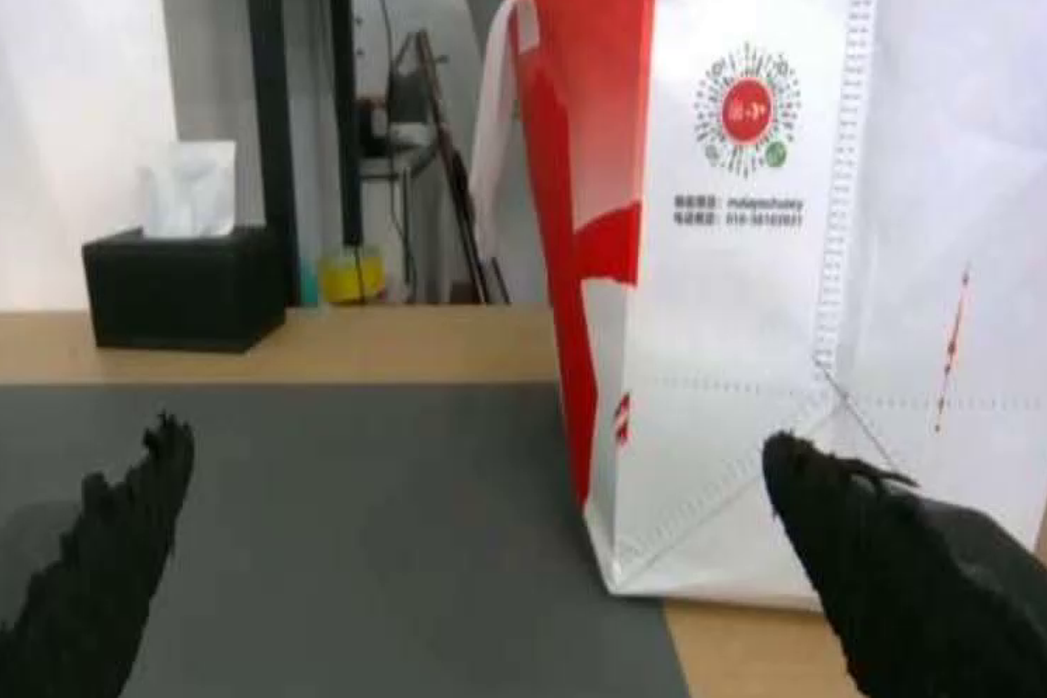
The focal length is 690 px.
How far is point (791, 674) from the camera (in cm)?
35.0
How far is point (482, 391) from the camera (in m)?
0.655
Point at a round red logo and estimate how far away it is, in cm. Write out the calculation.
Pixel: (745, 113)
Endpoints: (721, 110), (773, 110)
Span in the image = 773 - 721 = 52 px
True span ≈ 2.3 cm
Depth = focal length * true span / span in the image = 690 * 2.3 / 52 = 30.5 cm
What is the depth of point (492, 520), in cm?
47.5
